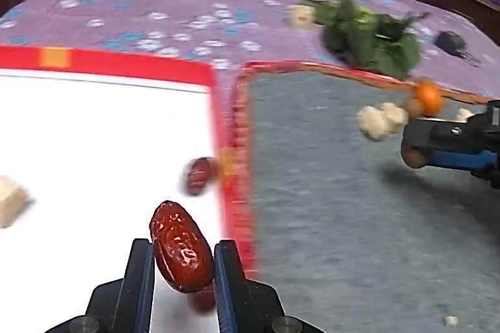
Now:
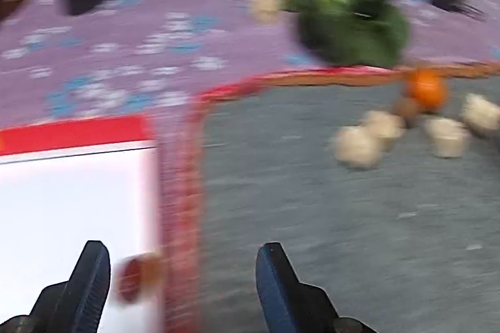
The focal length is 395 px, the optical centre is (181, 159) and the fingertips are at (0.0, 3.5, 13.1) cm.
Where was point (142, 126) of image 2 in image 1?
[206, 72]
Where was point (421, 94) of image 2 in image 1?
[425, 100]
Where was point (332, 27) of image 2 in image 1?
[356, 38]
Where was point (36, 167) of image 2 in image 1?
[101, 87]
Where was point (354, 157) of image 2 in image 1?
[370, 127]
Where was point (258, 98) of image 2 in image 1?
[294, 75]
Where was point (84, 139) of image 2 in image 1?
[150, 72]
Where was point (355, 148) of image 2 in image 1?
[373, 121]
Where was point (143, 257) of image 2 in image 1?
[210, 159]
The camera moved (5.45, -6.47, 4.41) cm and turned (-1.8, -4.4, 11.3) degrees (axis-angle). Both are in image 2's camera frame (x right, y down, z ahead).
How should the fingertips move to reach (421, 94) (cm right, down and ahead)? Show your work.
Match in image 1: (425, 100)
Lens distortion: too large to triangulate
Depth by eye ≈ 25.9 cm
Right of the camera ≈ 18.4 cm
Down from the camera ≈ -5.0 cm
From the fingertips = (right, down, depth) − fingertips = (18.4, -5.0, 25.9) − (0.0, 3.5, 13.1) = (18.4, -8.5, 12.8) cm
Between the fingers? no
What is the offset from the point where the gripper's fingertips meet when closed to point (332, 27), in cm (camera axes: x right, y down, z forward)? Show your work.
Match in image 1: (356, 38)
Lens distortion: too large to triangulate
Depth by eye ≈ 30.4 cm
Right of the camera ≈ 12.8 cm
Down from the camera ≈ -11.2 cm
From the fingertips = (right, down, depth) − fingertips = (12.8, -11.2, 30.4) − (0.0, 3.5, 13.1) = (12.8, -14.7, 17.3) cm
Between the fingers? no
